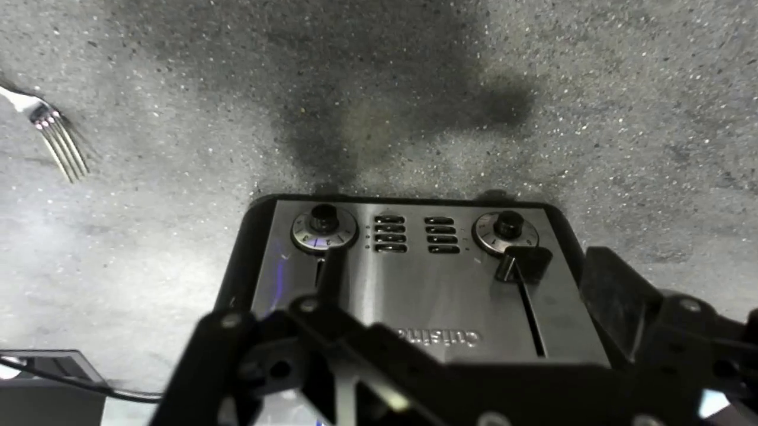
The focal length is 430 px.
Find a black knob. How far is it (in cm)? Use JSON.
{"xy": [324, 222], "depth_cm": 31.4}
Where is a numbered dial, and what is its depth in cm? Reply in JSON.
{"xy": [504, 229], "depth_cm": 32.2}
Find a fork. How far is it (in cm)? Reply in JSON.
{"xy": [45, 117], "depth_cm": 30.9}
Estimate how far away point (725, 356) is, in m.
0.112
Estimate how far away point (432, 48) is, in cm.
28.3
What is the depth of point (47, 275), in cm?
43.7
